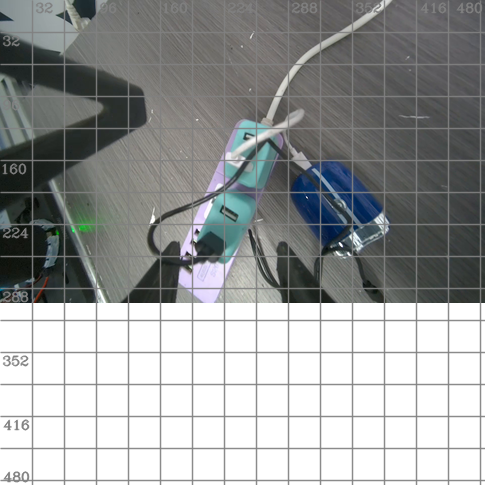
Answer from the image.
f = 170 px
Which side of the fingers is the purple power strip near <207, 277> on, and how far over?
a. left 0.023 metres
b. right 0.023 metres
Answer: a
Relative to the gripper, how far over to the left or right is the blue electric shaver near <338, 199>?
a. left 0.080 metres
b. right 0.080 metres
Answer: b
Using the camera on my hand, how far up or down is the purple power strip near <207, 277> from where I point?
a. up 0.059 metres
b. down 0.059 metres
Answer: b
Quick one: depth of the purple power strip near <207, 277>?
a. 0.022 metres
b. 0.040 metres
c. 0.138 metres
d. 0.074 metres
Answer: c
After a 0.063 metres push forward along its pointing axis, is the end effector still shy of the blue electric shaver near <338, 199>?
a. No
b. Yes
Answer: a
